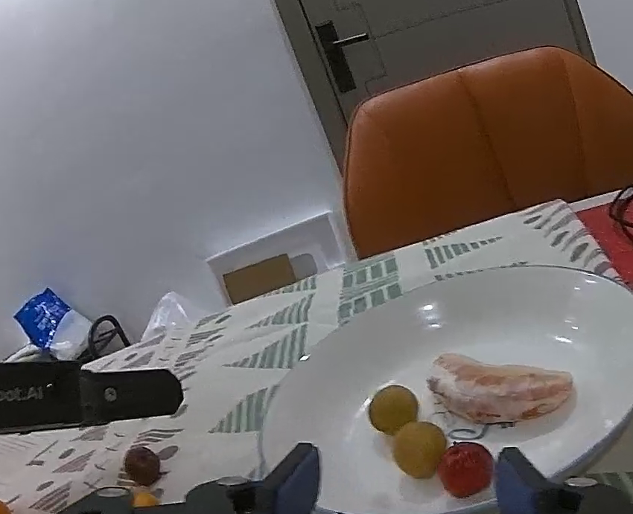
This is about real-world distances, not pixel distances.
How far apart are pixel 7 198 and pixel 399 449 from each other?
217.0cm

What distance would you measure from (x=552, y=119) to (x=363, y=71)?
3.295 ft

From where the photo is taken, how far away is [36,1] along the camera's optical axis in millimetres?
1706

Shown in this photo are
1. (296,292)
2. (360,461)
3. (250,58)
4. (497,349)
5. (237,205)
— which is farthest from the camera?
(237,205)

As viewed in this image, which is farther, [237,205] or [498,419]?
[237,205]

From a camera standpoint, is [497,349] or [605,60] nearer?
[497,349]

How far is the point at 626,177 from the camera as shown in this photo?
2.298 feet

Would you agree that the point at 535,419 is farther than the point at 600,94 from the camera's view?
No

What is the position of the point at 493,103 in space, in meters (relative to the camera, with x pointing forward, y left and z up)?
(0.788, -0.258, 0.237)

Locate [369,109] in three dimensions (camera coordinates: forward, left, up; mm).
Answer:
(807, -73, 220)

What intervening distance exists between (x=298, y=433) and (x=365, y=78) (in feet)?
5.050

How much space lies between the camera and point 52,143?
1.872 meters

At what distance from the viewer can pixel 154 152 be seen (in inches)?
72.34

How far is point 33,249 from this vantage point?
6.624 feet

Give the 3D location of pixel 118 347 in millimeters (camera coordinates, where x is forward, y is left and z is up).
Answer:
(2042, 773, -329)

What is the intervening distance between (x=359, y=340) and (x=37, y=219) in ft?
6.519

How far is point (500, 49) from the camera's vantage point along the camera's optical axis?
157.9cm

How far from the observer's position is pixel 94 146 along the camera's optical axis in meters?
1.856

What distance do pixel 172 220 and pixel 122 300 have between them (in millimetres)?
391

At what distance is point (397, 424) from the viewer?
26.9cm

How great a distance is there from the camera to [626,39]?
4.090 feet

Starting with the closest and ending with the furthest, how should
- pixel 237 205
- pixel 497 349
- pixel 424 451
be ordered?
pixel 424 451 → pixel 497 349 → pixel 237 205

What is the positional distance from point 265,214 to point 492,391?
64.48 inches
